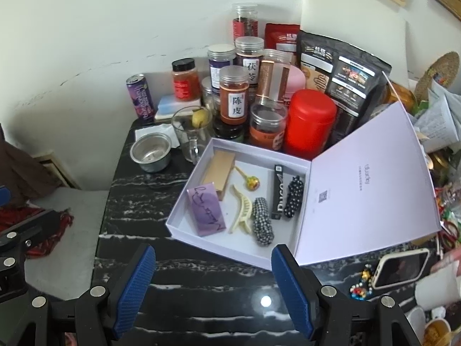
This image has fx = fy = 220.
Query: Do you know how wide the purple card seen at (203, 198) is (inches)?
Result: Around 2.0 in.
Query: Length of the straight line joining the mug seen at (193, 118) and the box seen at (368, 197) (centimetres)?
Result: Around 44.0 cm.
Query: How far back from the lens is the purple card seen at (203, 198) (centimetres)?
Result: Around 39.6 cm.
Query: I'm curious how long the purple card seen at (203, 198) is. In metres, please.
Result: Around 0.090 m.
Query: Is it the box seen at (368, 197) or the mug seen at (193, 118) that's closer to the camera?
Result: The box.
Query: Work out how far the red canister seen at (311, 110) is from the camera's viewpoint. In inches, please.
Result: Around 14.6 in.
